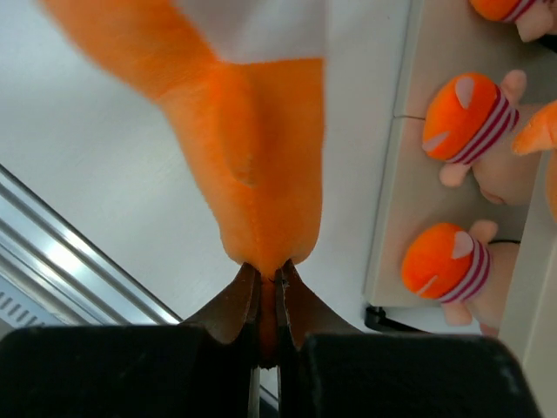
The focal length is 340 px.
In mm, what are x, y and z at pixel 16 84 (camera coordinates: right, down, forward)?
(-266, -130, 343)

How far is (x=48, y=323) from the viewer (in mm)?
390

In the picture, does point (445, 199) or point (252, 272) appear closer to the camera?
point (252, 272)

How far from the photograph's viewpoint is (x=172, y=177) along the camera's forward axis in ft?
1.255

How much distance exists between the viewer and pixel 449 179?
373mm

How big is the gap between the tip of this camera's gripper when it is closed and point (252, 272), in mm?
34

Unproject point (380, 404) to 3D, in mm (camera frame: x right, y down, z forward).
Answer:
(9, 17, 30)

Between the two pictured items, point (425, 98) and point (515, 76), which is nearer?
point (515, 76)

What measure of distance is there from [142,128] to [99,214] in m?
0.107

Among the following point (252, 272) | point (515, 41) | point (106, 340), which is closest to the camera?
point (106, 340)

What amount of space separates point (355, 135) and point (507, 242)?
216 millimetres

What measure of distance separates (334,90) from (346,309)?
275 millimetres

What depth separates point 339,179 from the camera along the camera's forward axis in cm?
41.2

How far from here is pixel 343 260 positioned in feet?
1.420

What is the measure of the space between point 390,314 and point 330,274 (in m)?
0.094

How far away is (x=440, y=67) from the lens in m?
0.376

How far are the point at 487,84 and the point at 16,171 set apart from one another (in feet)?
1.593

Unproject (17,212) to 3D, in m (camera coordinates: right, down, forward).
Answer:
(-0.282, 0.001, 0.365)

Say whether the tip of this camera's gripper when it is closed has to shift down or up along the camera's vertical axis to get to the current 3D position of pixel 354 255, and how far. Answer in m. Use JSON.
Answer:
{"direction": "down", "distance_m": 0.035}

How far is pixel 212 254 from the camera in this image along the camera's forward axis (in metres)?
0.406

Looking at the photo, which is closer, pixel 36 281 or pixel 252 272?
pixel 252 272

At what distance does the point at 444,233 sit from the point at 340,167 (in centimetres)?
13.6

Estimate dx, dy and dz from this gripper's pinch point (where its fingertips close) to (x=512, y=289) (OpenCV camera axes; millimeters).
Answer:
(156, 30, 71)

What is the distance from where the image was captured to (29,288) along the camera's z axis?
381mm

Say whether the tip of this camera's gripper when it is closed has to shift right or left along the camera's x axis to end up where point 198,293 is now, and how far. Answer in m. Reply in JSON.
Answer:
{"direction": "left", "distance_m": 0.093}

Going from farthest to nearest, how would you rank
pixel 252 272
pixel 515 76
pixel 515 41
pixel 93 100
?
1. pixel 515 41
2. pixel 93 100
3. pixel 515 76
4. pixel 252 272

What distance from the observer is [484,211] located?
412mm
